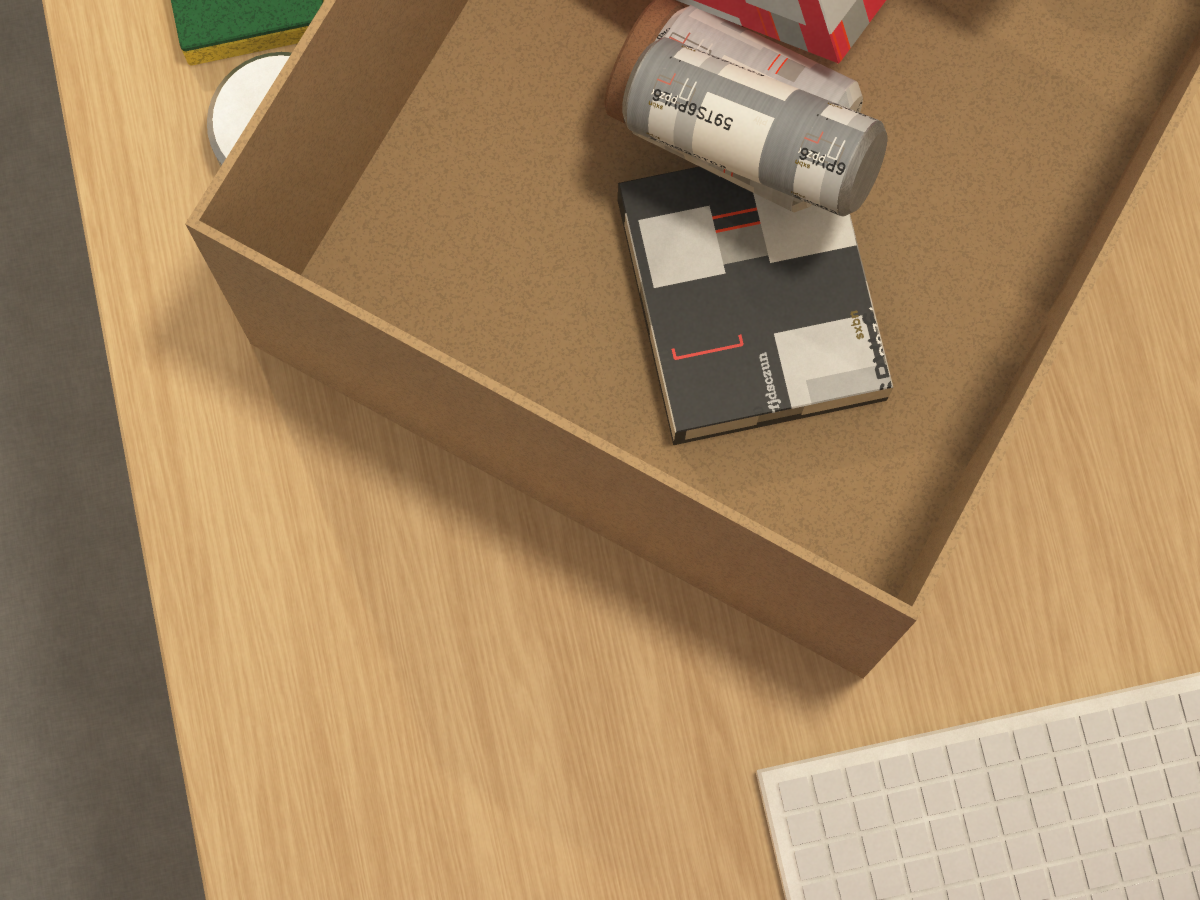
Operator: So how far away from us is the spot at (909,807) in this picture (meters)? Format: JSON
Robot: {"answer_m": 1.26}
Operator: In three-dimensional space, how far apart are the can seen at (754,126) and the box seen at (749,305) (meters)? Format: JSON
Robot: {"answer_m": 0.14}
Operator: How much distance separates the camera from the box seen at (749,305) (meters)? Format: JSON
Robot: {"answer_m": 1.31}
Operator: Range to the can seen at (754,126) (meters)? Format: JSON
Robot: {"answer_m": 1.19}
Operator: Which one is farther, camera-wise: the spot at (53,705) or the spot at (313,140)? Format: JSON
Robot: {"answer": "spot at (53,705)"}
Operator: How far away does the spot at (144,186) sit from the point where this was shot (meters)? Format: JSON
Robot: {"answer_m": 1.36}
